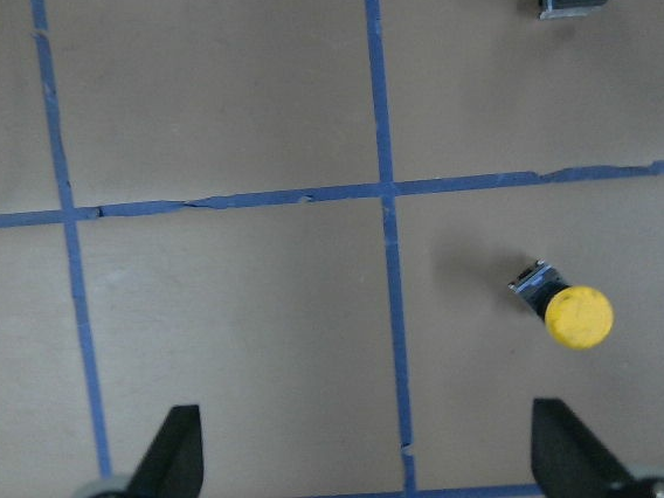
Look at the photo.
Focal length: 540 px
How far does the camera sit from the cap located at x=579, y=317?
The cap located at x=579, y=317 has a depth from the camera of 12.6 in.
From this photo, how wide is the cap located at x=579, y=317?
The real width of the cap located at x=579, y=317 is roughly 1.5 in.
